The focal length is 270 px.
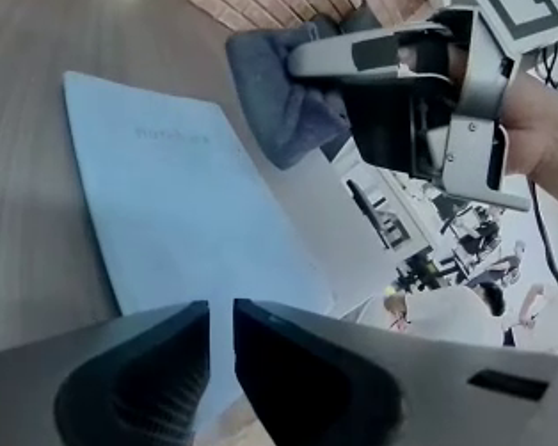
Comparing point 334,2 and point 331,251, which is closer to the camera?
point 331,251

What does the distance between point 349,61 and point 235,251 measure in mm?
139

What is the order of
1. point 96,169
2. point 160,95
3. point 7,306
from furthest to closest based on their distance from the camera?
1. point 160,95
2. point 96,169
3. point 7,306

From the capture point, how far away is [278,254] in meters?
0.20

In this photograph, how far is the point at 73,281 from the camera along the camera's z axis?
0.292 ft

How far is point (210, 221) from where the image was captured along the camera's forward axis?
0.16 metres

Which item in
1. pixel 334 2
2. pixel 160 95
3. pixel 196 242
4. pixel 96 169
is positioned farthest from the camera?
pixel 334 2

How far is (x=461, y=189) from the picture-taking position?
15.5 centimetres

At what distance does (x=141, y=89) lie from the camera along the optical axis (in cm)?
17.4

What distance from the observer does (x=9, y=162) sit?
0.08m

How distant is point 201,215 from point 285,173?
0.584ft

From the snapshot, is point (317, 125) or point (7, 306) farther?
point (317, 125)

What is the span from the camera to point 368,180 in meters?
1.32

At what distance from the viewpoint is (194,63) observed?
0.31 meters

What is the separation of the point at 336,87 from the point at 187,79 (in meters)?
0.19

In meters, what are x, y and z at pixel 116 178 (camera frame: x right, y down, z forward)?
(-0.084, -0.021, 0.122)

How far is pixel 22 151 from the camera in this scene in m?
0.09

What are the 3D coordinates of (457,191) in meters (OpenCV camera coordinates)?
(0.110, -0.016, 0.157)

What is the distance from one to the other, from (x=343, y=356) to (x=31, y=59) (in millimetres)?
232

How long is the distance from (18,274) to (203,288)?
84 millimetres

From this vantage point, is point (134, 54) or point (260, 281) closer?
point (260, 281)

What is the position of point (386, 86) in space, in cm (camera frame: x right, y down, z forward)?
(8.4, -9.8, 18.4)

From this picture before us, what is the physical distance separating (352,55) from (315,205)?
0.20 m
